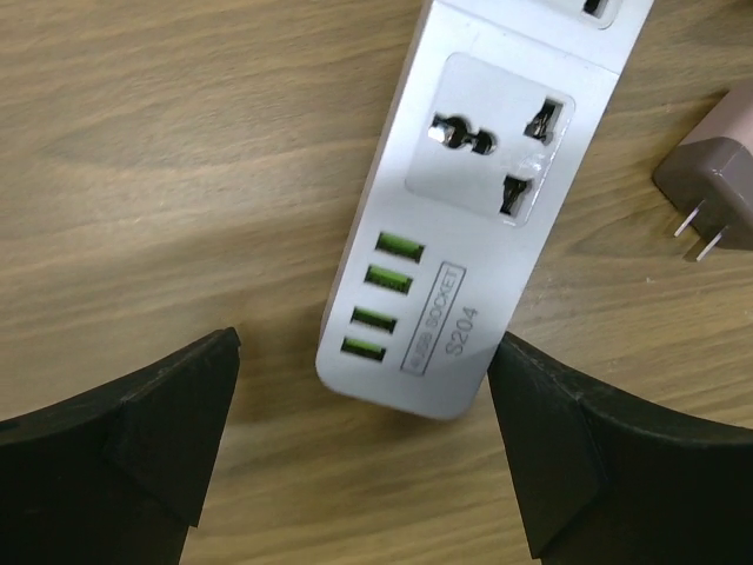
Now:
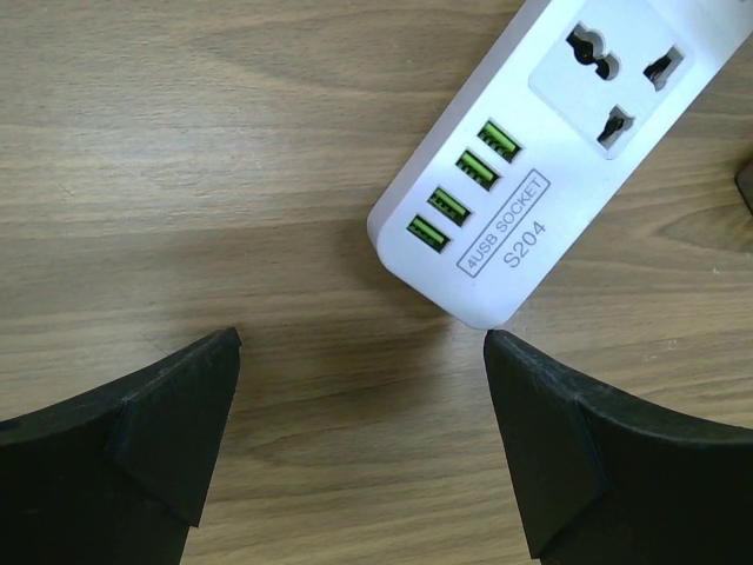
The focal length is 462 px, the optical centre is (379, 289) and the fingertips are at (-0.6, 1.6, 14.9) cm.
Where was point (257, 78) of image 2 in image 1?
[110, 172]
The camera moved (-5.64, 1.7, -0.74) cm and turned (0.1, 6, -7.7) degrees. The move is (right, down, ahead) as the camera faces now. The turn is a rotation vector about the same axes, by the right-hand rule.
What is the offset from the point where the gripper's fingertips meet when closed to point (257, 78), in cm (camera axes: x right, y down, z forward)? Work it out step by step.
In image 1: (110, 172)
Lens distortion: small
Corrected for the turn = (110, 172) rotated by (-0.1, -6, 7.7) degrees = (61, 124)
Parallax in x = 61 - 257 = -196 px
Pixels from centre = 61 - 379 = -318 px
Depth = (focal length * move right - pixels from centre * move ahead) / parallax = (462 * (-5.64) - (-318) * (-0.74)) / (-196) = (-2605.68 - 235.32) / (-196) = -2841 / (-196) = 14.5 cm
Right of the camera = (x - centre x) * depth / focal length = (257 - 379) * 14.5 / 462 = -3.8 cm
Down from the camera = (y - centre y) * depth / focal length = (78 - 289) * 14.5 / 462 = -6.6 cm
From the fingertips = (right, down, depth) - fingertips = (-3.8, -6.6, 14.5) - (-0.6, 1.6, 14.9) = (-3.2, -8.2, -0.4) cm
Between the fingers? no
